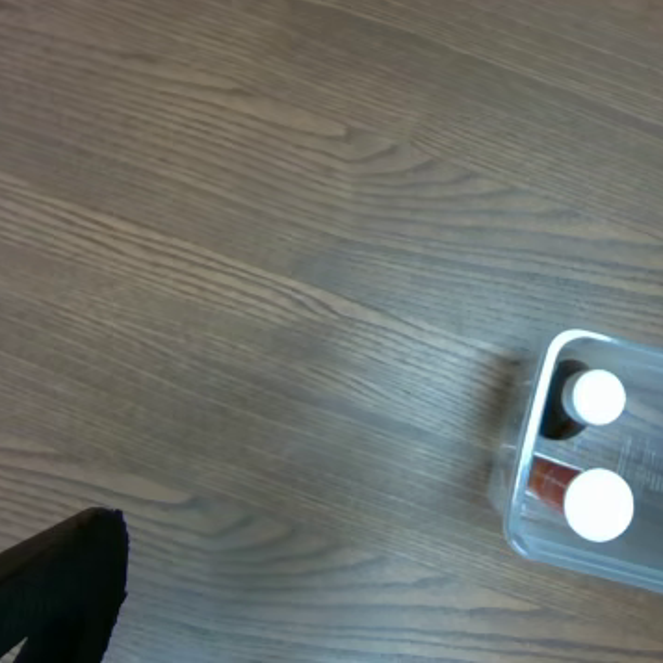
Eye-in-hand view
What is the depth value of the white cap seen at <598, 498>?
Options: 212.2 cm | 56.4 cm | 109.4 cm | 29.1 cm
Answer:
29.1 cm
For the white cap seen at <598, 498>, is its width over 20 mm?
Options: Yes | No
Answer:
Yes
